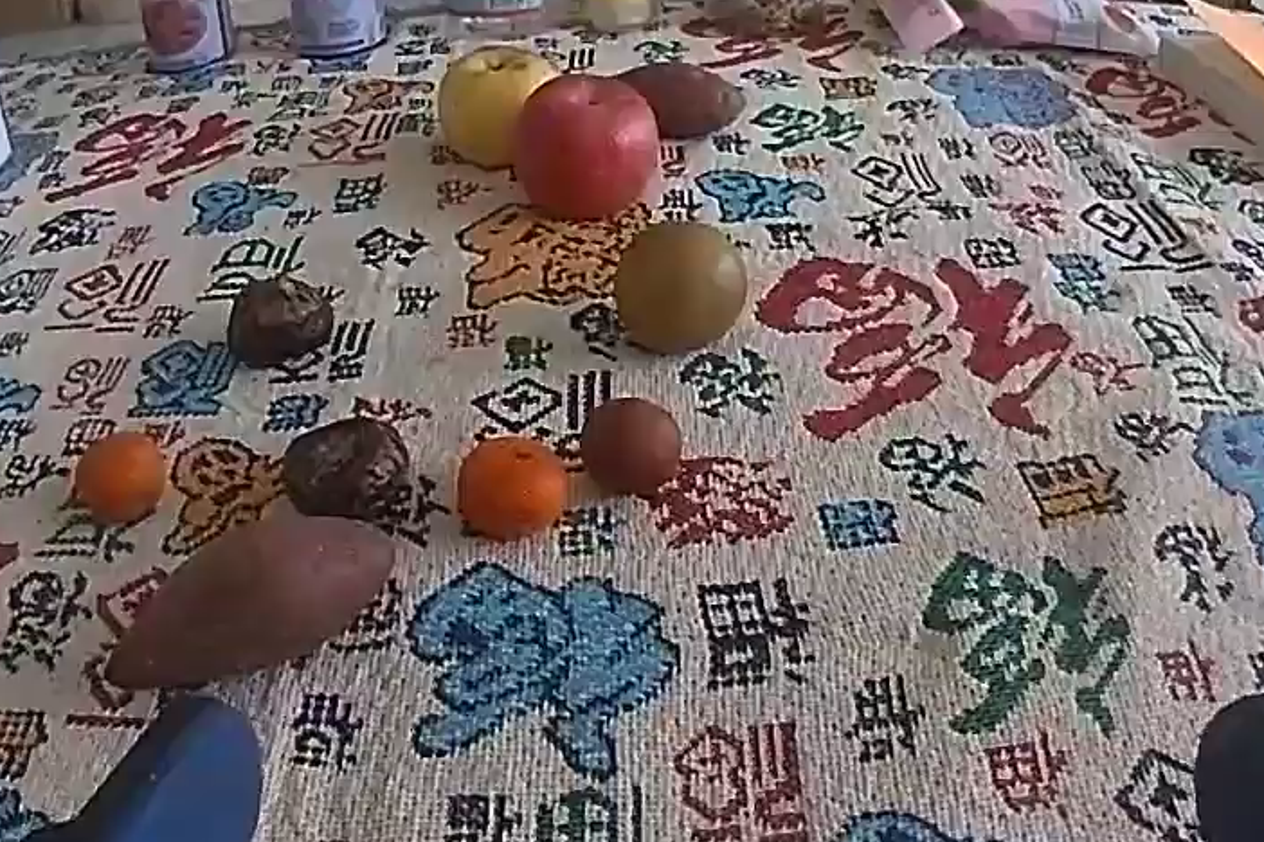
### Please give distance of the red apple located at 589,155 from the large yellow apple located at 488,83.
8.8 centimeters.

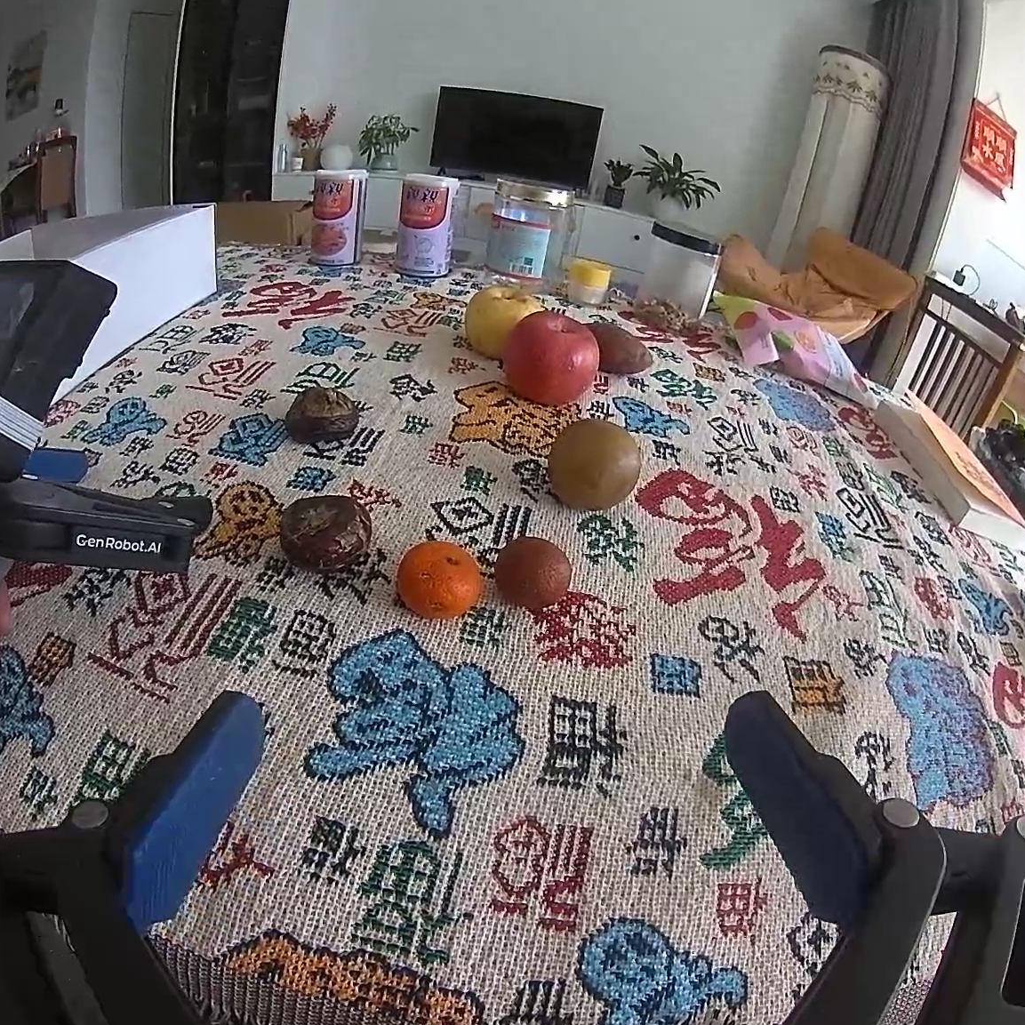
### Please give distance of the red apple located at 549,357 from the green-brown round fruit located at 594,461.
11.0 centimeters.

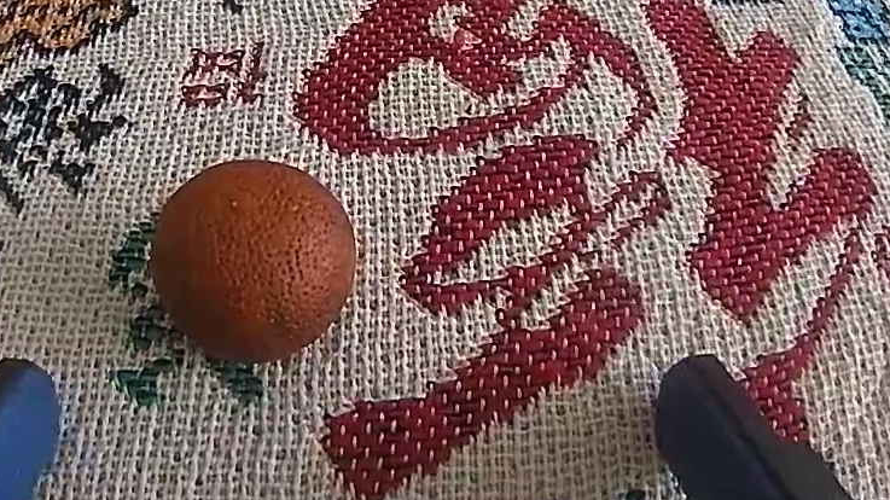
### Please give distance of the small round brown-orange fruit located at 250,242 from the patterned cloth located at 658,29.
10.9 centimeters.

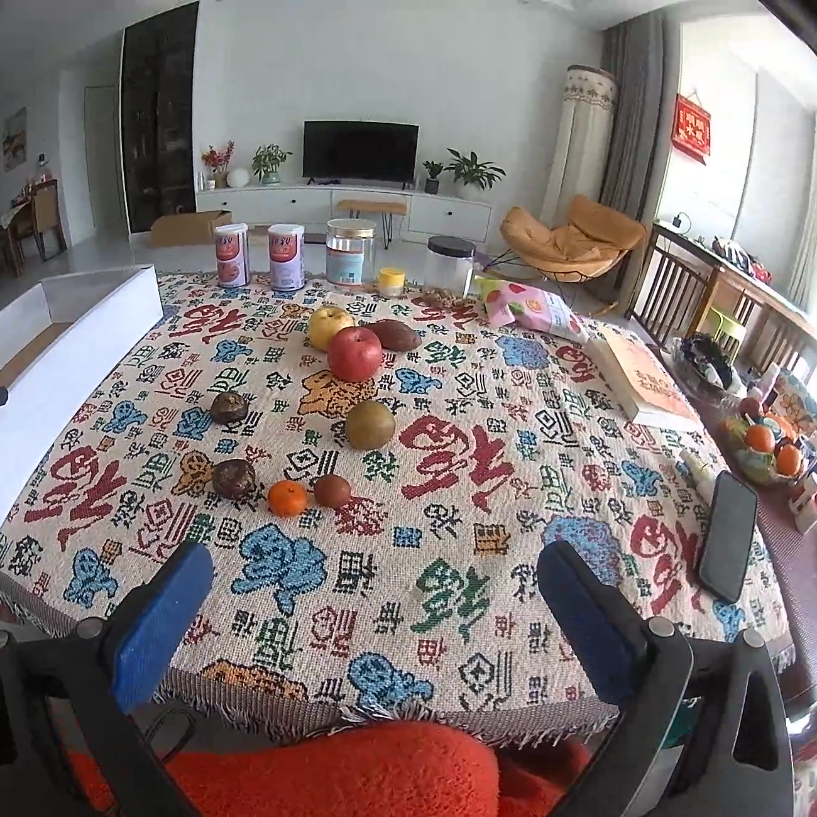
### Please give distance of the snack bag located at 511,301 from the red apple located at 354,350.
32.2 centimeters.

